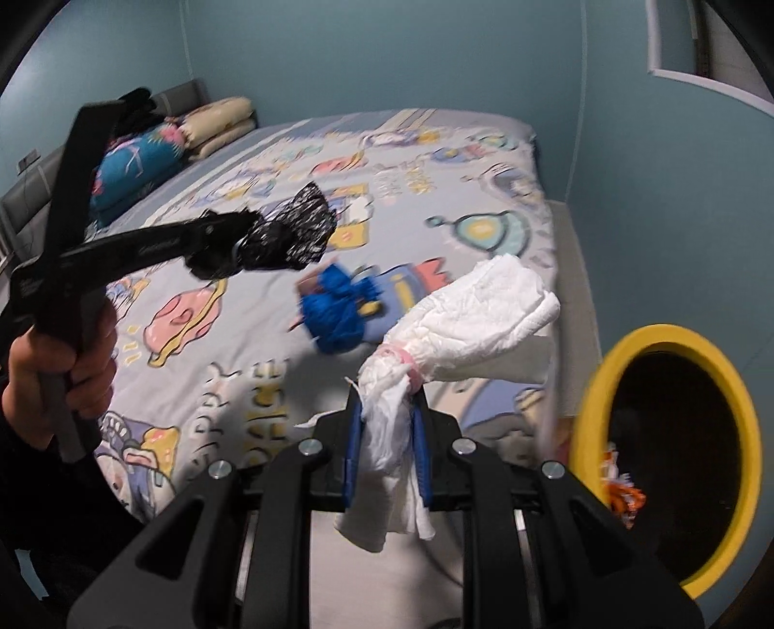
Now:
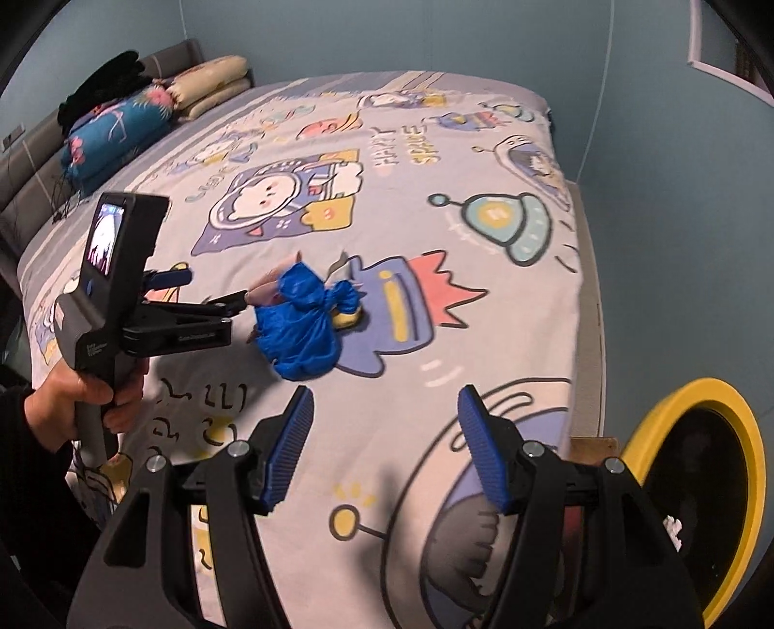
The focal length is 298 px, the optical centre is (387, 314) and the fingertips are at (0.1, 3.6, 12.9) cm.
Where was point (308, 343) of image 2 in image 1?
[341, 321]
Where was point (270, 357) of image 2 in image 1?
[312, 335]
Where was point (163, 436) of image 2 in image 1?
[214, 406]
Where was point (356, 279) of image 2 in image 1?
[374, 281]
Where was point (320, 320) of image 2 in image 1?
[350, 305]
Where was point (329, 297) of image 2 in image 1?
[356, 289]
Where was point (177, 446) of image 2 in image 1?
[227, 412]
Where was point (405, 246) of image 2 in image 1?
[411, 256]
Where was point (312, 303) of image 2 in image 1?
[344, 292]
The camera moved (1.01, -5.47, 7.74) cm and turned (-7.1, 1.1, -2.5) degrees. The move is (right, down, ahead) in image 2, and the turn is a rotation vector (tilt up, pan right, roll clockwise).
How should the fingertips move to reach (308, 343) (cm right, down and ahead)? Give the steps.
In image 1: (341, 321)
Lens distortion: small
With the camera's turn undone = (341, 321) rotated by (7.1, -1.1, 2.5) degrees = (335, 282)
Parallax in y = 282 - 343 = -61 px
Pixels from centre = 282 - 314 = -32 px
Depth = (focal length · move down - pixels from centre · move ahead) / parallax = (298 · (-5.47) - (-32) · 7.74) / (-61) = (-1630.06 - (-247.68)) / (-61) = -1382.38 / (-61) = 22.7 cm
Right of the camera = (x - centre x) · depth / focal length = (308 - 387) · 22.7 / 298 = -6.0 cm
Down from the camera = (y - centre y) · depth / focal length = (343 - 314) · 22.7 / 298 = 2.2 cm
Offset = (right, down, depth) - fingertips = (-6.0, 2.2, 22.7) - (0.1, 3.6, 12.9) = (-6.1, -1.4, 9.8) cm
Would the fingertips close on that exact spot? no
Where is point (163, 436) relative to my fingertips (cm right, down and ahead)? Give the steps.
In image 1: (214, 406)
Lens distortion: too large to triangulate
Estimated depth ≈ 19.7 cm
Right of the camera ≈ -20.4 cm
Down from the camera ≈ 11.1 cm
Offset = (right, down, depth) - fingertips = (-20.4, 11.1, 19.7) - (0.1, 3.6, 12.9) = (-20.5, 7.5, 6.8) cm
Would the fingertips close on that exact spot? no
